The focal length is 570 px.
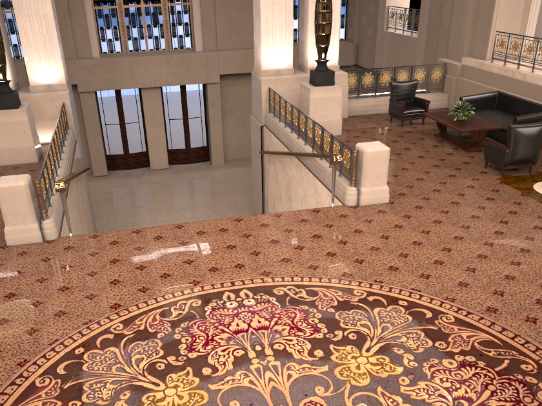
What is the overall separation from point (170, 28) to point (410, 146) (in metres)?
10.8

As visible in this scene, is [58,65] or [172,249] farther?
[58,65]

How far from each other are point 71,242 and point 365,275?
3.80 m

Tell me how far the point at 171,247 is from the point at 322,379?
313 cm

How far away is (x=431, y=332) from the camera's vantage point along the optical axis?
5368 millimetres

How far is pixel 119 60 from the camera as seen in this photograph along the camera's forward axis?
18.0 m

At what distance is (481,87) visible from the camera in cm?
1279

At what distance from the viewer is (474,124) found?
10.7m

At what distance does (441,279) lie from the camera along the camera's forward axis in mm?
6309

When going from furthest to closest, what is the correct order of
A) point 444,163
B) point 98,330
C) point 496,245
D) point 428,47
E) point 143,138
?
point 143,138 > point 428,47 > point 444,163 > point 496,245 > point 98,330

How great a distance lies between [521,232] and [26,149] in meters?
8.39

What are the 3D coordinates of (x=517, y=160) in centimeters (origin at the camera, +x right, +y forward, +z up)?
(388, 927, 64)

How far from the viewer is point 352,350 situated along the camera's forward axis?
511cm

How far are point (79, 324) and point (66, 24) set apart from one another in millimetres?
14294

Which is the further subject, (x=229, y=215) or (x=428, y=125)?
(x=229, y=215)

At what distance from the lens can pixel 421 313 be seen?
5.68 m

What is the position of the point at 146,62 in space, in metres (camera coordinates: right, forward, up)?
(-3.84, 18.22, 4.28)

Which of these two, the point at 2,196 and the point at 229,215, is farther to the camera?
the point at 229,215

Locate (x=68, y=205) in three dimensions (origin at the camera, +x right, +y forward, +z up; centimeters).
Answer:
(-318, 892, -3)

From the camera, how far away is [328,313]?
569 centimetres

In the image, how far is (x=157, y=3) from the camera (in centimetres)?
1868

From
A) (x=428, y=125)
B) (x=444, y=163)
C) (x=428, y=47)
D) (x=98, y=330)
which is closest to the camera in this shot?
(x=98, y=330)

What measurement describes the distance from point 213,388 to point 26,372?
171 cm
